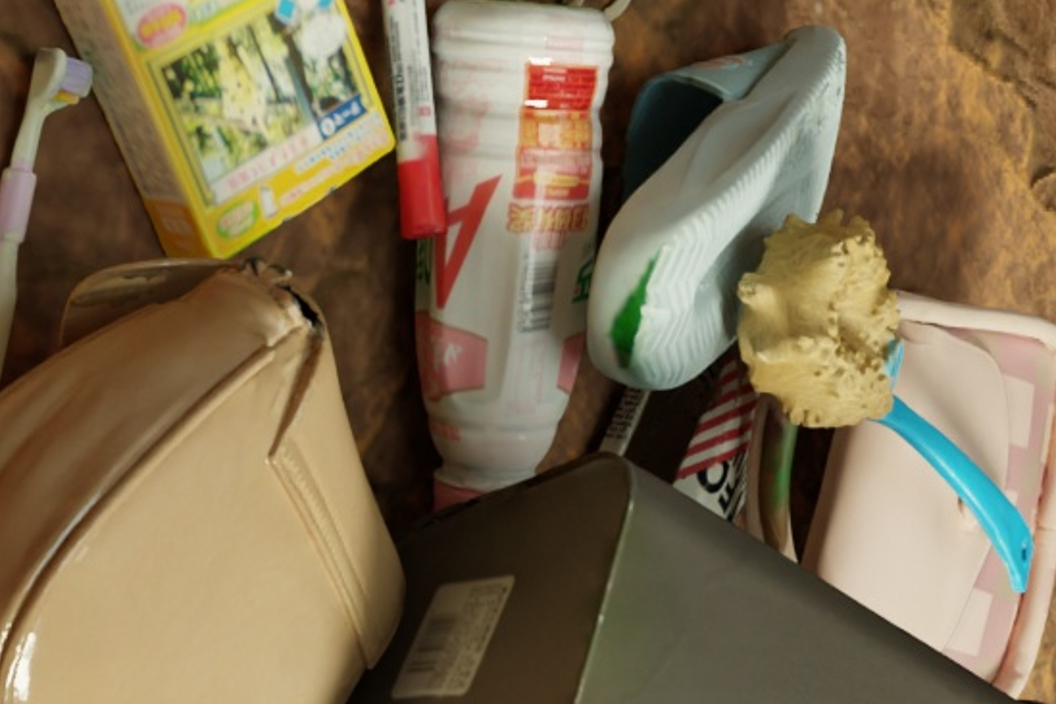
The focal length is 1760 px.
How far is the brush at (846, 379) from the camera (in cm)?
71.9
